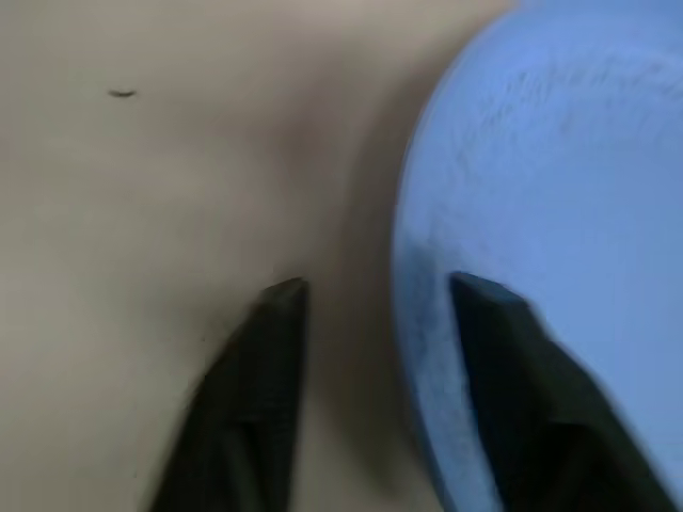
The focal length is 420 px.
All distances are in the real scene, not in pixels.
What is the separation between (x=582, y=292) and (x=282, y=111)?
0.10 m

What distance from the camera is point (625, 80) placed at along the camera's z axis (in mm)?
146

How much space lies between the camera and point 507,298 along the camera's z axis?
81 millimetres

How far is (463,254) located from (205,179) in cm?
7.2

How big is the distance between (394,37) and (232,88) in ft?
0.18

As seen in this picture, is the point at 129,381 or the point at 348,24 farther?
the point at 348,24

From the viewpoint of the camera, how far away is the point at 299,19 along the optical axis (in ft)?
0.43

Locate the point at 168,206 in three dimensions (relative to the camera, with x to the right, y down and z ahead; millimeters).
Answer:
(-43, -13, 108)

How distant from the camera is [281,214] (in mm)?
112

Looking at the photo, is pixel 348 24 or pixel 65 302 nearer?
pixel 65 302

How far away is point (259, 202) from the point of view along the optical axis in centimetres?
11.2

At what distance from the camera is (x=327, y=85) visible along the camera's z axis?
0.13 m

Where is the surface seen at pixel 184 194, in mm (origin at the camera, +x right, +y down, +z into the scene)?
(-40, -16, 109)

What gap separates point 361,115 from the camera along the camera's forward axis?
124 mm

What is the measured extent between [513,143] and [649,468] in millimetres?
97

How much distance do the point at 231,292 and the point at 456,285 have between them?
0.175ft

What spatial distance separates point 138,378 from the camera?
0.314 feet

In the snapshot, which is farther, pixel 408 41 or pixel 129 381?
pixel 408 41

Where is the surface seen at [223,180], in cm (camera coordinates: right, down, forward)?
(-3.0, -2.0, 11.2)

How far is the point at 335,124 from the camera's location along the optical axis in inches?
4.82

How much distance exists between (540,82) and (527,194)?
3.9cm
